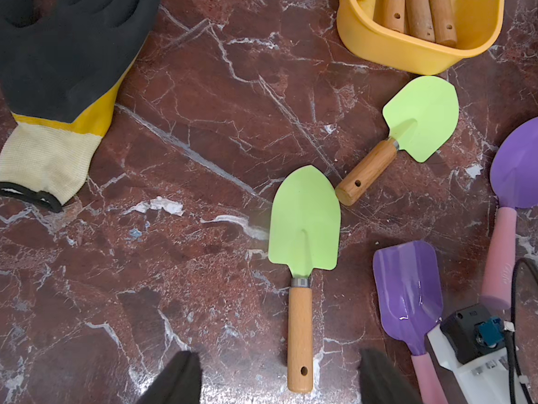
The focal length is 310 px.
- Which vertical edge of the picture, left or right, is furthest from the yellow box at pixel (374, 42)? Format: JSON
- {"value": "left"}
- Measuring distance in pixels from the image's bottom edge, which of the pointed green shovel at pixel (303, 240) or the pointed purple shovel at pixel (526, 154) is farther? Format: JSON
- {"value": "the pointed purple shovel"}
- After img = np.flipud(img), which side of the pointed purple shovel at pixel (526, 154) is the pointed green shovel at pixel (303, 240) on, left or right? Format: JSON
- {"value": "left"}
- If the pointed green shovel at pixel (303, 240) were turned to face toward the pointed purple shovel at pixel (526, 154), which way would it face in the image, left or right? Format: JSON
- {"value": "right"}
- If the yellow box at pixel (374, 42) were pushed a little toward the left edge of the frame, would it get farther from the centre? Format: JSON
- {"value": "no"}
